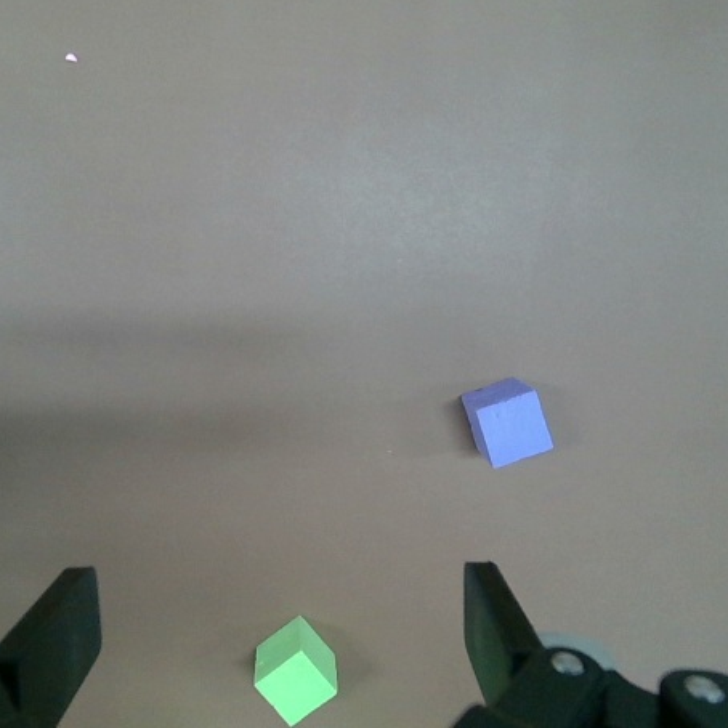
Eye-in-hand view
Always grabbing the rightmost remaining item in view, which of the matte light-blue foam cube @ (504, 411) or the lime-green cube @ (297, 675) gets picked second? -> the lime-green cube
Because of the matte light-blue foam cube @ (504, 411), which side of the frame is the risky lane, left or right? -> right
